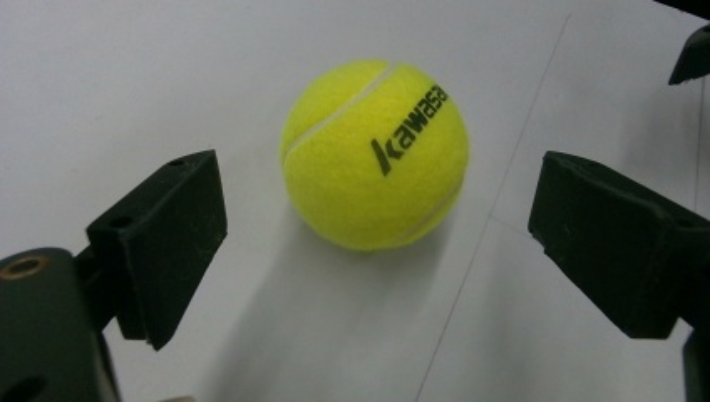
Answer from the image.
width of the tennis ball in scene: 0.058 m
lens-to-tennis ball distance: 0.099 m
